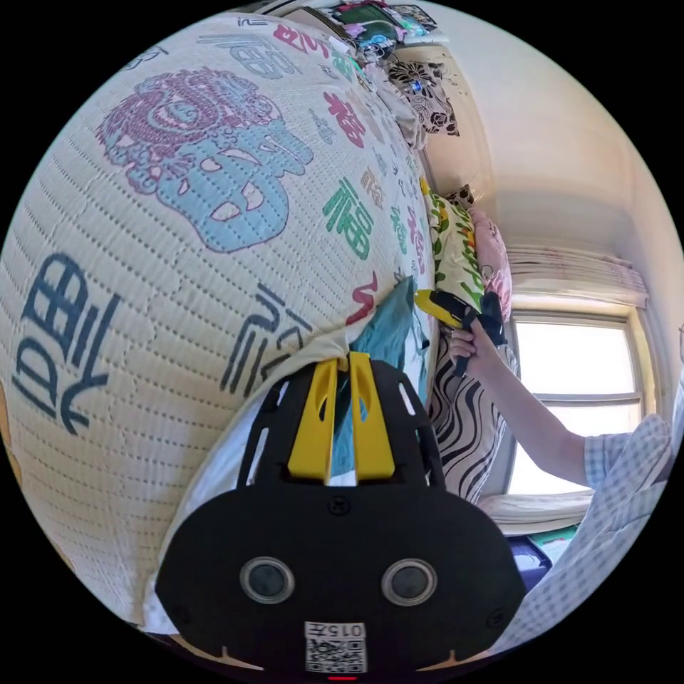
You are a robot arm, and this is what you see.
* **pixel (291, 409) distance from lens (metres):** 0.08
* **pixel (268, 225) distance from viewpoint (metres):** 0.13
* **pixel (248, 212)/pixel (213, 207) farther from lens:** pixel (248, 212)
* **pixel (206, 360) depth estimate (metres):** 0.10
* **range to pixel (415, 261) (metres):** 0.51
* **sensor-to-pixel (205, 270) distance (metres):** 0.10
